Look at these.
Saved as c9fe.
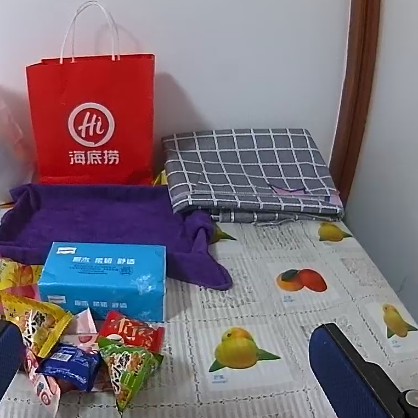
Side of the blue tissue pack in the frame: left.
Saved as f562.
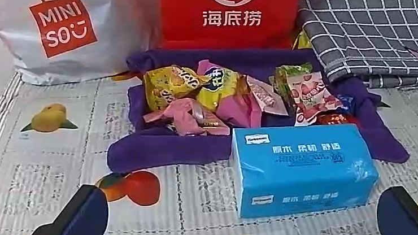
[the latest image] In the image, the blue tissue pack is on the right.
